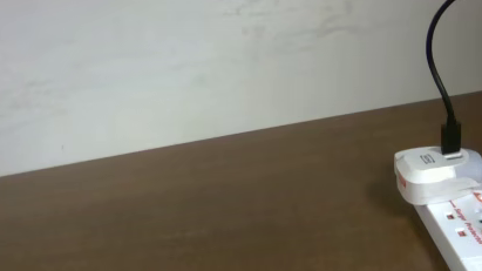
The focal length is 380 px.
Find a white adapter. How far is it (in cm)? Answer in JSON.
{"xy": [438, 177], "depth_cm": 33.0}
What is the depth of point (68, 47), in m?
0.58
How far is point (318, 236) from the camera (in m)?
0.37
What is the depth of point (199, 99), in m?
0.61
